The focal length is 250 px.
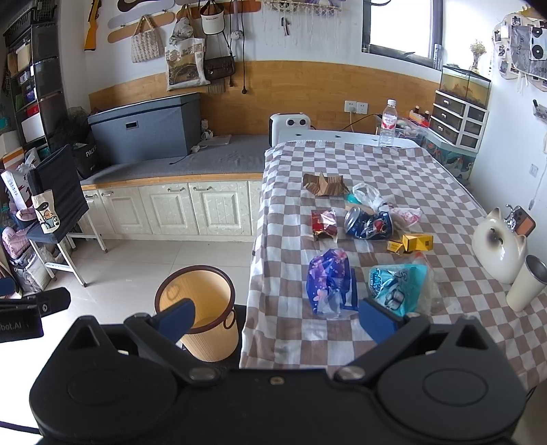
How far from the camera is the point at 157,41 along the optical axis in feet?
3.928

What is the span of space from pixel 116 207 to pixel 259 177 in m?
1.003

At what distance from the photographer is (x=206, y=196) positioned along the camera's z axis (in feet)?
4.590

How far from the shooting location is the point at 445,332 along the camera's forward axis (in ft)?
0.236

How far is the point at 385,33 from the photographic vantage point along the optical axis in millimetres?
1243

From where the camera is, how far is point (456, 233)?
1.753 ft

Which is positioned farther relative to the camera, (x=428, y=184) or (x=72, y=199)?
(x=72, y=199)

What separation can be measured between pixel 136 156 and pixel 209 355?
1326 millimetres

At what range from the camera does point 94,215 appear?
1479 millimetres

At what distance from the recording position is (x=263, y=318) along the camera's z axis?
1.181 ft

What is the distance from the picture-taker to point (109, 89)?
1398mm

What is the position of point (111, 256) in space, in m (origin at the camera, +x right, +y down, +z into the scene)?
(-1.174, 0.132, 1.501)

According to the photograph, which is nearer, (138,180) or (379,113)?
(138,180)

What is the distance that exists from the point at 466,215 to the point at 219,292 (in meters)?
0.820

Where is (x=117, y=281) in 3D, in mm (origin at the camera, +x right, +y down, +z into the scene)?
(-1006, 273, 1339)

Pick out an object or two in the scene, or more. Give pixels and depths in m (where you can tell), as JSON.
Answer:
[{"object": "water bottle", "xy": [388, 123]}, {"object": "teal wrapper", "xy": [396, 284], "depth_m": 0.347}, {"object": "low cabinet", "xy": [170, 205], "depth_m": 1.433}, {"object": "red wrapper", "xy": [323, 224], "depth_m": 0.511}, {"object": "crushed blue can", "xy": [369, 224], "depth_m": 0.516}, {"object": "purple flowered bag", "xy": [328, 280], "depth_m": 0.389}]

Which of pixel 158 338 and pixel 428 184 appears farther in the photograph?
pixel 428 184

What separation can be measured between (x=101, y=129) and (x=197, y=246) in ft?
3.461
